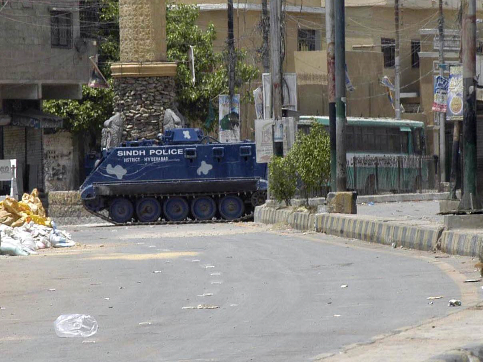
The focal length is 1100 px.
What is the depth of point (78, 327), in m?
9.070
